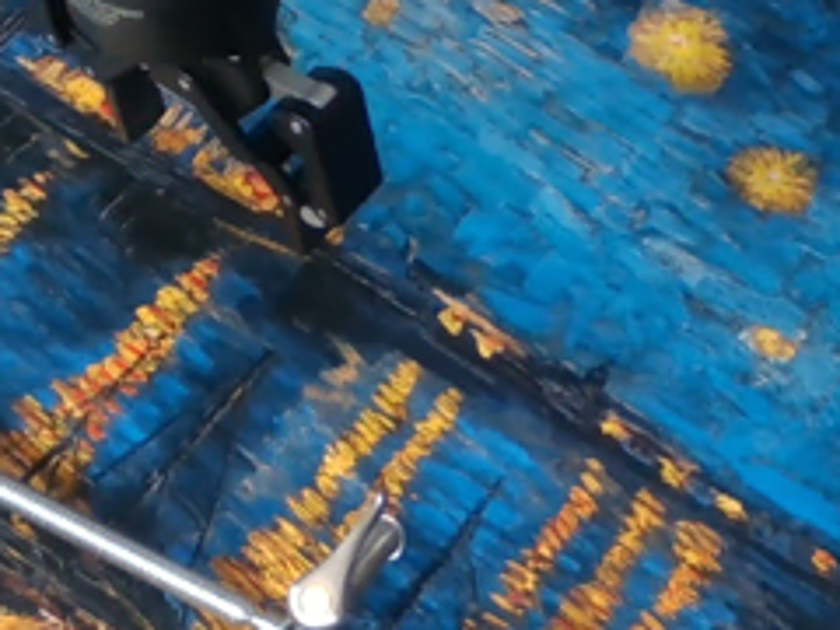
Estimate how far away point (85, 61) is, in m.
0.62
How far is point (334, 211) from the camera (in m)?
0.57
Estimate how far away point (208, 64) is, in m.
0.55
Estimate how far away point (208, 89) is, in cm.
56.1
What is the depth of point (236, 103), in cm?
56.1
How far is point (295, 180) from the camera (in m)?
0.58
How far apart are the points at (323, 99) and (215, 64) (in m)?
0.04
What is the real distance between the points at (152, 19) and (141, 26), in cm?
0.5
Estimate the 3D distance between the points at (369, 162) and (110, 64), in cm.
10.5
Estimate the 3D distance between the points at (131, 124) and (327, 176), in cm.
13.1
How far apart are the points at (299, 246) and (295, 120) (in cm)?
9.2
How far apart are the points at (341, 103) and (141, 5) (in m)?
0.08
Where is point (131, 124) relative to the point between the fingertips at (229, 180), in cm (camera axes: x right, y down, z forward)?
-4.0, -2.3, 0.1
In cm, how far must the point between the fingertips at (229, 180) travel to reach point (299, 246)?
5.1
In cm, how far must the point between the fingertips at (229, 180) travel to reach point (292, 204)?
6.8
